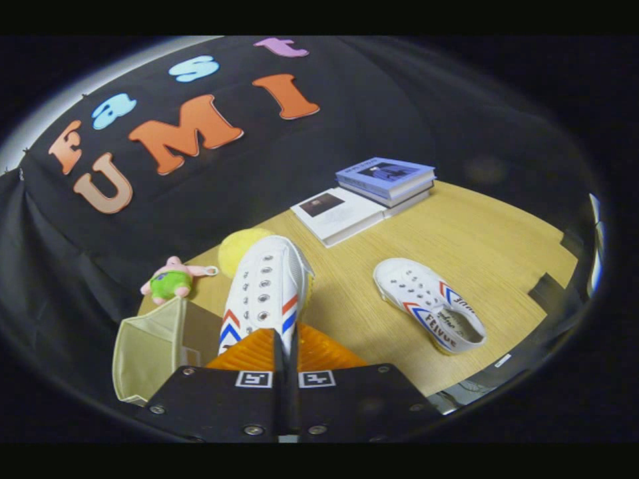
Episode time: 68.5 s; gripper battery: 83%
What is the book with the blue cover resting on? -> It is resting on top of other books on the table.
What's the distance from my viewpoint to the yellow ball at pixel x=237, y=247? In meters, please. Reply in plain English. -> 0.389 meters, roughly.
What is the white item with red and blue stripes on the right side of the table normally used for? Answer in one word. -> Walking
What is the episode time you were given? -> 68.5 s
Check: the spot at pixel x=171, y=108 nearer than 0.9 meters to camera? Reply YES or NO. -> YES
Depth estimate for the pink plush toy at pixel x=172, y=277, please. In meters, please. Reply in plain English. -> Around 0.404 meters.
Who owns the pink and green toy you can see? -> Can't tell from the photo.
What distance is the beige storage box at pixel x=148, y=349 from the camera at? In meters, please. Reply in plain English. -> I'd estimate 0.215 meters.
